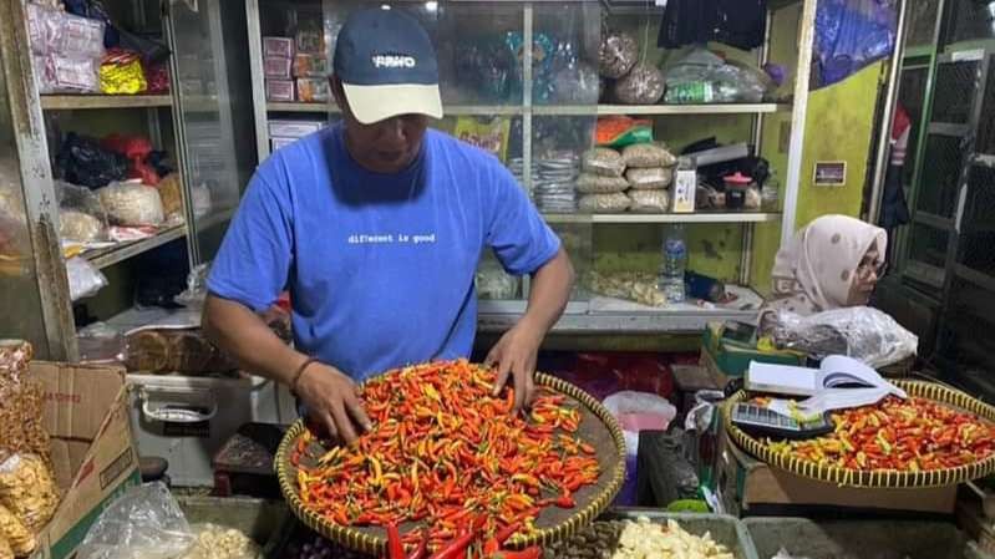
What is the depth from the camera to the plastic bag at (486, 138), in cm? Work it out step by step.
Edge pixels: (452, 131), (510, 131)
True size across the line of sight ≈ 26.5 cm
Size in the image = 510 - 452 = 58 px
Focal length ≈ 690 px
Distance = focal length · true size / size in the image = 690 · 26.5 / 58 = 315.3 cm
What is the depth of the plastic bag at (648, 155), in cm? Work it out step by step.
Edge pixels: (622, 157), (675, 155)
True size across the line of sight ≈ 24.9 cm
Size in the image = √((675 - 622)² + (157 - 155)²) = 53 px
Distance = focal length · true size / size in the image = 690 · 24.9 / 53 = 324.2 cm
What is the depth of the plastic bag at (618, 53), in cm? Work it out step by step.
Edge pixels: (617, 32), (617, 79)
True size across the line of sight ≈ 21.2 cm
Size in the image = 79 - 32 = 47 px
Distance = focal length · true size / size in the image = 690 · 21.2 / 47 = 311.2 cm
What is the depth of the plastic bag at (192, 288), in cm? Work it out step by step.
Edge pixels: (209, 263), (183, 306)
True size across the line of sight ≈ 23.0 cm
Size in the image = √((209 - 183)² + (306 - 263)²) = 50 px
Distance = focal length · true size / size in the image = 690 · 23.0 / 50 = 317.4 cm
